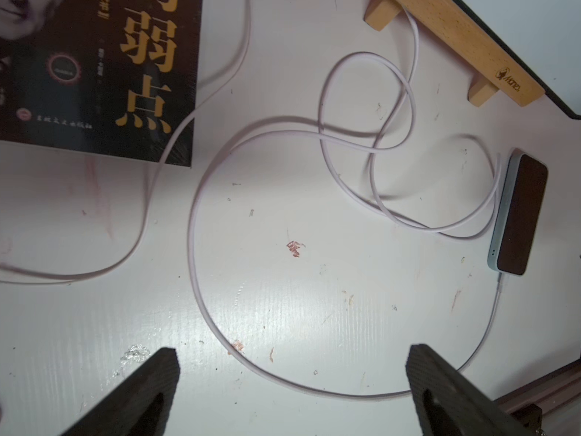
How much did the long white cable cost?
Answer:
Can't tell from the photo
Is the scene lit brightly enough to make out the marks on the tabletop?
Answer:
Yes, the light is good enough to see the small stains and scuffs on the white surface.
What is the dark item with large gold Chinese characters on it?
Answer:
A book
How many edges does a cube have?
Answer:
12 edges
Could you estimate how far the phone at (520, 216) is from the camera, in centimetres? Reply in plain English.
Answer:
33 centimetres, roughly.
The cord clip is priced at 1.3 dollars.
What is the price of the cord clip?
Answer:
1.3 dollars
